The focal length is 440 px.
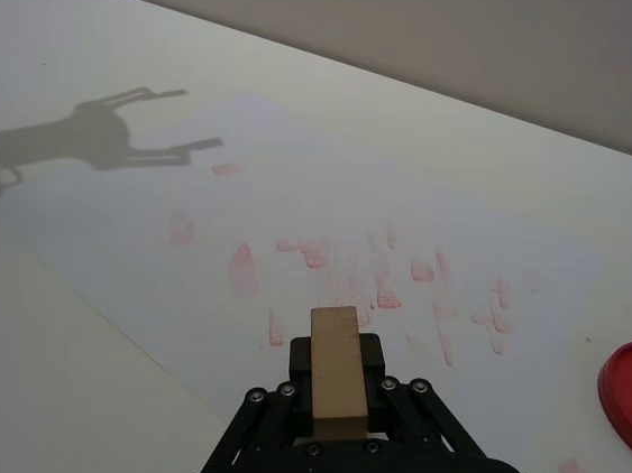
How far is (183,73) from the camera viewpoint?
0.394 m

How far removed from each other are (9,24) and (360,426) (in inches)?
21.56

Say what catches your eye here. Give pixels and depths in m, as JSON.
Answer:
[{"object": "stamp", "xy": [336, 362], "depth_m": 0.148}]

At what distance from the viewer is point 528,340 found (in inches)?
8.11

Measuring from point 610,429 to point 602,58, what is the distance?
0.937 feet

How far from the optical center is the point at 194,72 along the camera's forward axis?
15.64 inches

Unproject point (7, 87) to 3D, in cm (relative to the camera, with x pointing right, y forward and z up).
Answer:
(-25.0, 36.0, 12.1)

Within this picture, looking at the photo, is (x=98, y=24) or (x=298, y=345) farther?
(x=98, y=24)

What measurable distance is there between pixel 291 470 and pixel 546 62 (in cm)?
37.2

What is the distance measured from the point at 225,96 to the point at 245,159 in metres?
0.094

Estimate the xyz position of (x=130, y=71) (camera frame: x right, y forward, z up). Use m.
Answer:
(-0.164, 0.393, 0.147)

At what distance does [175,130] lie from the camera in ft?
1.055

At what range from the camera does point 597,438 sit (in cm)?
17.4

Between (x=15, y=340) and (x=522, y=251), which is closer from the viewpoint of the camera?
(x=15, y=340)

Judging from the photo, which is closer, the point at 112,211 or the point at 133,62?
the point at 112,211

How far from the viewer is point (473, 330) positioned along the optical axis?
0.685 ft

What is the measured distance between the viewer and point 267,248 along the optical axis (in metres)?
0.242

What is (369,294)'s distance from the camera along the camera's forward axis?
8.73 inches
